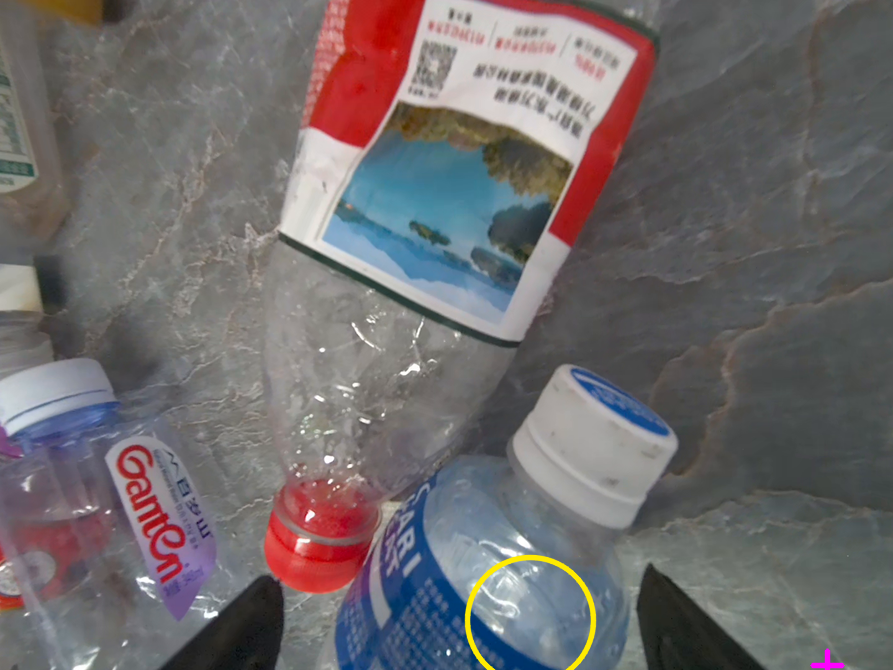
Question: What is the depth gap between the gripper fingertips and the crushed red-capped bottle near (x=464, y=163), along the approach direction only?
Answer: around 3 cm

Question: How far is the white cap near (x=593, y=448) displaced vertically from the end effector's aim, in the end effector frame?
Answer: up by 4 cm

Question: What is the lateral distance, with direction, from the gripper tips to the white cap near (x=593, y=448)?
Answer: right by 3 cm

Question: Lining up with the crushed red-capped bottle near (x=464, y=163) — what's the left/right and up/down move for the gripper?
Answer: right by 0 cm and up by 8 cm

